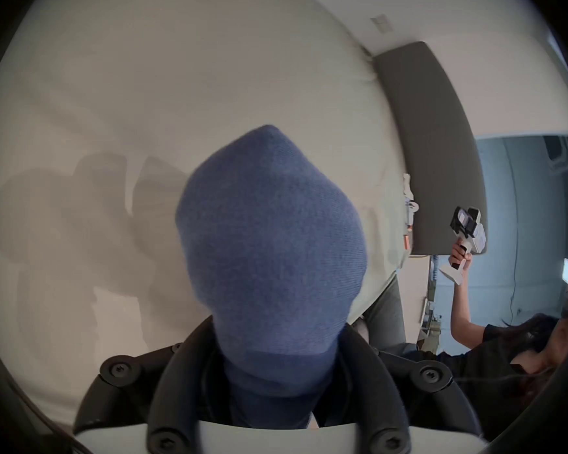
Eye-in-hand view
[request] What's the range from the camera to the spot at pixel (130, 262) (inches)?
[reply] around 4.7 inches
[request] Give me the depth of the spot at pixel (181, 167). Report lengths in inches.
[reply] around 5.9 inches
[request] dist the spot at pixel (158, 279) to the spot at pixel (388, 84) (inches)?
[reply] around 61.0 inches
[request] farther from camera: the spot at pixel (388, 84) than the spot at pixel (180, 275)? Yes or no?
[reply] yes
